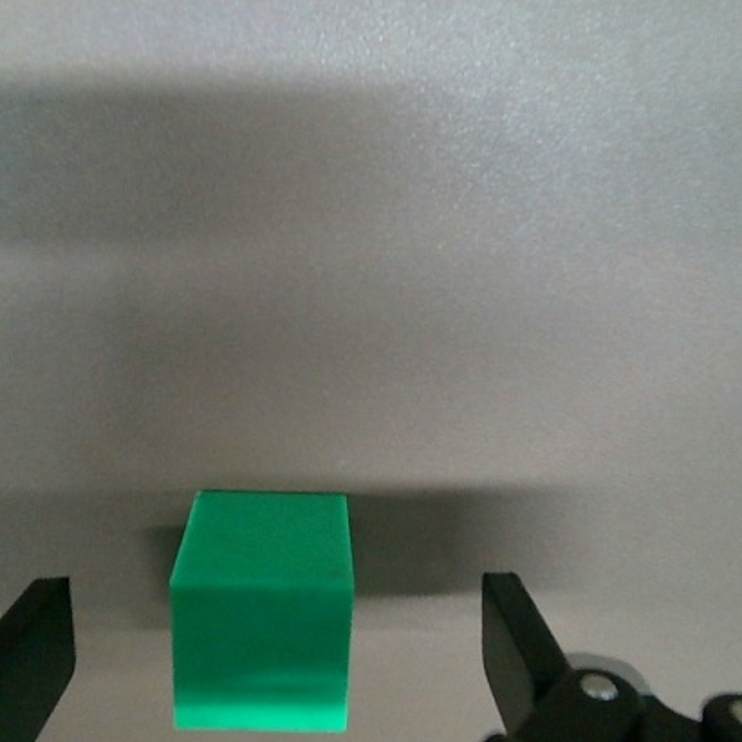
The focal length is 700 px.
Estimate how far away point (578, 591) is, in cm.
16.8
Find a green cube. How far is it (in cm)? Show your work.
Pixel: (260, 578)
Edge pixels: (172, 611), (351, 611)
Apparent span = 351 - 172 = 179 px
Actual span ≈ 3.3 cm
Distance = focal length * actual span / apparent span = 700 * 3.3 / 179 = 12.9 cm
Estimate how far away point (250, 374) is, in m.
0.151
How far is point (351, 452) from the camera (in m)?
0.157
